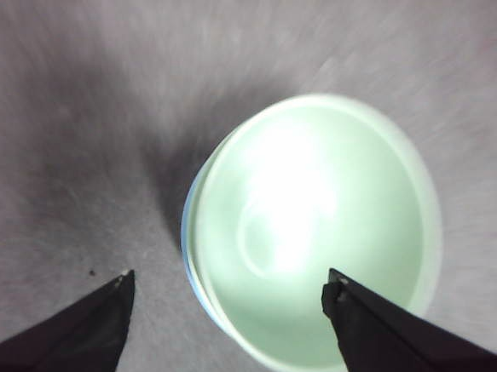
1. Find the left/right offset of the green bowl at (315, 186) relative to the tips of the gripper.
A) left 2.3 inches
B) right 2.3 inches
B
2. Tool tip moves 3 inches along its heading. Still short of the green bowl afterwards?
A) No
B) Yes
B
